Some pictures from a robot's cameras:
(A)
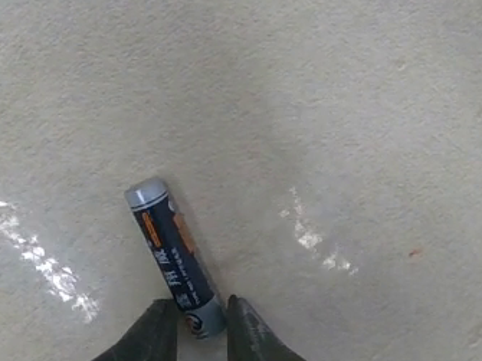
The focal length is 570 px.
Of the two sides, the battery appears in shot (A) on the left.
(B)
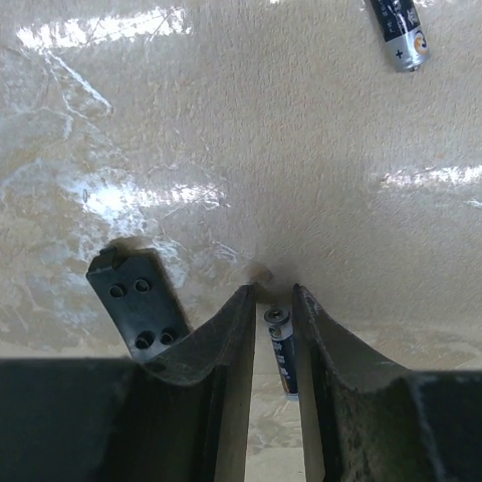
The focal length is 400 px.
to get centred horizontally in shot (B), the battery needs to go left.
